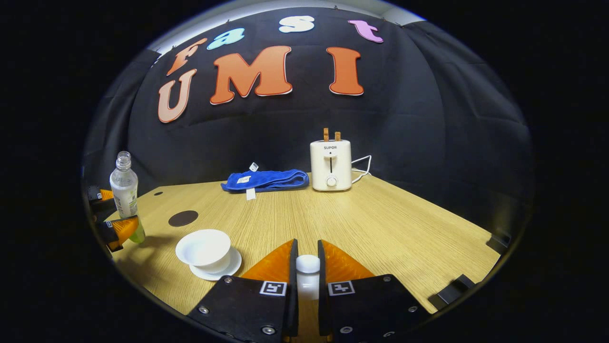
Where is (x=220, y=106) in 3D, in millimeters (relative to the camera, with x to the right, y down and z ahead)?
(-374, -354, 549)

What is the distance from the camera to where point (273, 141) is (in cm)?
64.1

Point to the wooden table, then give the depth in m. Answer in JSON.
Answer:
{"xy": [381, 228], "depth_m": 0.245}

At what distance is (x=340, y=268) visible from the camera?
0.317 feet

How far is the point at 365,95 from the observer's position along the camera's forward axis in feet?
1.95

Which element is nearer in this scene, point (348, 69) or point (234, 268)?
point (234, 268)

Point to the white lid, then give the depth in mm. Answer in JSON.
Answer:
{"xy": [308, 266], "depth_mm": 108}

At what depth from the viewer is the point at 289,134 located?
63.7 cm

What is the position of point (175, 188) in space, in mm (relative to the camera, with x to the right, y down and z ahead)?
(-691, 77, 611)

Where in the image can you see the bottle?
(124, 193)

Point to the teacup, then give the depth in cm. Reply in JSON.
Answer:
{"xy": [203, 247], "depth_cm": 16.0}

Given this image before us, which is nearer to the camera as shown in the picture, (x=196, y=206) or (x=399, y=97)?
(x=196, y=206)

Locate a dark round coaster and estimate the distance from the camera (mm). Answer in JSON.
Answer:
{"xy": [183, 218], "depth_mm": 316}

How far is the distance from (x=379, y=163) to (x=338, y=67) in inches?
23.15

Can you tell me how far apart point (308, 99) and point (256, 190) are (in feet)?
1.56

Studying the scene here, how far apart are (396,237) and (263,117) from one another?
0.65m

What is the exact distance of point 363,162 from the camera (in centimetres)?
71.8

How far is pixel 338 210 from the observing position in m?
0.34

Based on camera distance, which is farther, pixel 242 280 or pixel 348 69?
pixel 348 69

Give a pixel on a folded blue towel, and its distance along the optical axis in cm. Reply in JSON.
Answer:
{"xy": [265, 179], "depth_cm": 55.2}

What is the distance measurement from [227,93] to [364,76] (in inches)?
25.58

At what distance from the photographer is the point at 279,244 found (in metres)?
0.24

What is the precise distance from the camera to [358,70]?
0.54 m
